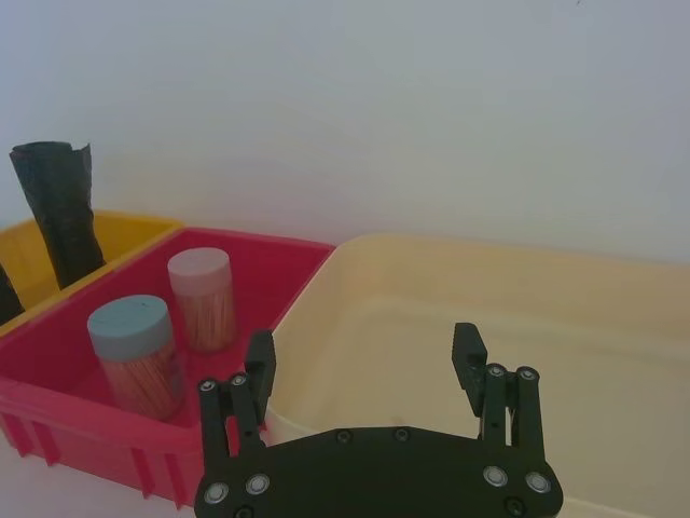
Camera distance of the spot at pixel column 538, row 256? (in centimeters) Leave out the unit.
37.2
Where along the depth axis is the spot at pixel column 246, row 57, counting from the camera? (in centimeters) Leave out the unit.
38.3
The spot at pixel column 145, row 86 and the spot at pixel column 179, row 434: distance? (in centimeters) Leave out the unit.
36.1
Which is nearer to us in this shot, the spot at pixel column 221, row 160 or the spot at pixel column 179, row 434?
spot at pixel column 179, row 434
